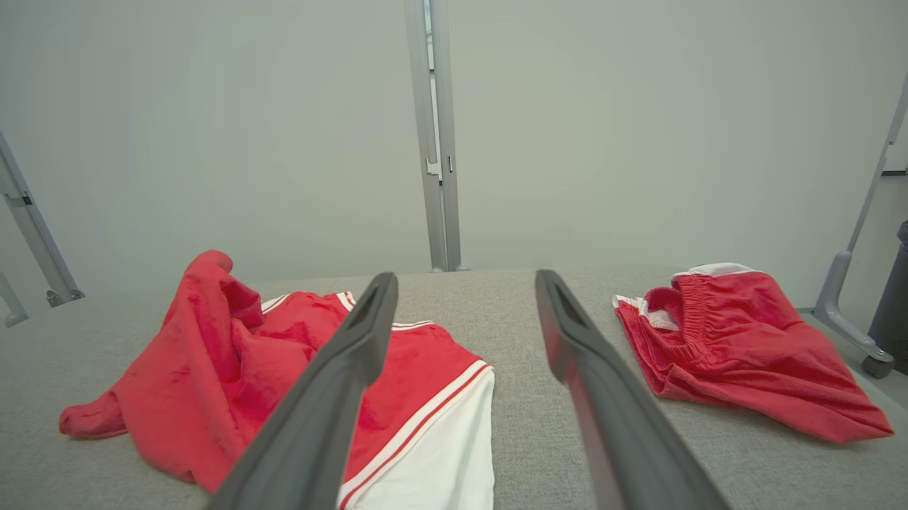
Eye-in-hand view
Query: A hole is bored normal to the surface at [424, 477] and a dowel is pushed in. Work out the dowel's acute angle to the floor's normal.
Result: 4 degrees
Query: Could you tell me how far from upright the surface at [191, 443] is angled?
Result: 89 degrees
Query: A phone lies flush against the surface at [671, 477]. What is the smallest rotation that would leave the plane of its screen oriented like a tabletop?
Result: 9 degrees
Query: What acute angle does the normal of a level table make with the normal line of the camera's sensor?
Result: 66 degrees
